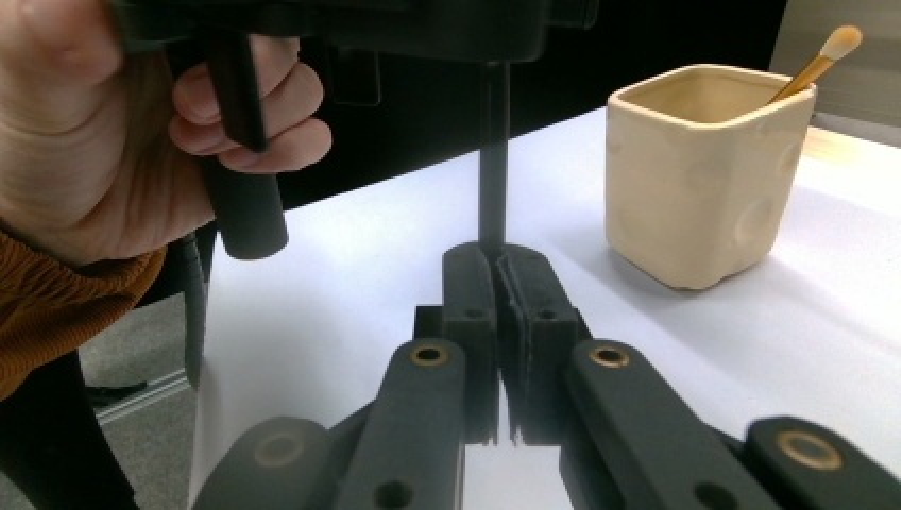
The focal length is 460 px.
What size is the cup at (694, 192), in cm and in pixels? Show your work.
Real size ≈ 13.8 cm
Edges: (677, 287), (718, 66)
Apparent size = √((718 − 677)² + (287 − 66)²) = 225 px
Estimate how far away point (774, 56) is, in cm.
131.6
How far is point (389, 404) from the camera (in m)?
0.06
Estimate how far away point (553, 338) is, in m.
0.08
